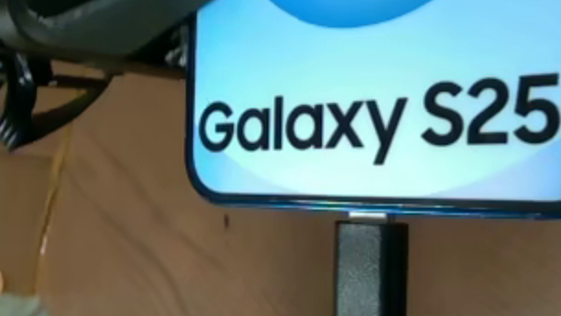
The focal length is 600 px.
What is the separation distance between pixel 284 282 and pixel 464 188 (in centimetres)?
35.2

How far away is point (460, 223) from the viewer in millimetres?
305

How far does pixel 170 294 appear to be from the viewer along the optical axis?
554mm

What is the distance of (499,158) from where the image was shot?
77 millimetres

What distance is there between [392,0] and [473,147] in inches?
0.99

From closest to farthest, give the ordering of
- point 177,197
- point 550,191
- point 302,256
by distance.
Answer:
point 550,191
point 302,256
point 177,197

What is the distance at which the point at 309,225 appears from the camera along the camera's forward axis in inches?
15.99

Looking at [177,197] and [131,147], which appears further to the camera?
[131,147]

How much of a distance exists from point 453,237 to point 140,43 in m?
0.238

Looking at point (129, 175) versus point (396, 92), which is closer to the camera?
point (396, 92)

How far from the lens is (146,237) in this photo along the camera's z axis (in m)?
0.607

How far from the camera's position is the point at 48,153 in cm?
82.9

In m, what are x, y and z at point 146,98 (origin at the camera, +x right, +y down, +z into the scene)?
(-0.137, -0.061, 0.647)

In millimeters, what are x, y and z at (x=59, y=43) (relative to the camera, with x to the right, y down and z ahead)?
(-37, -19, 108)

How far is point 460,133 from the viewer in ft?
0.265

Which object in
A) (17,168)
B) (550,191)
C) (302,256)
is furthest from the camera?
(17,168)

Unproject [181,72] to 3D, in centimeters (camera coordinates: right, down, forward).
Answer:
(-2.1, -1.8, 13.6)

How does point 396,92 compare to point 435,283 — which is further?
point 435,283

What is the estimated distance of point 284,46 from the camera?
0.323 feet

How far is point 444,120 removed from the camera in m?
0.082

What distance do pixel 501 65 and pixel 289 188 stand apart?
0.038 m

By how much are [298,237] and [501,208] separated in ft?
1.117
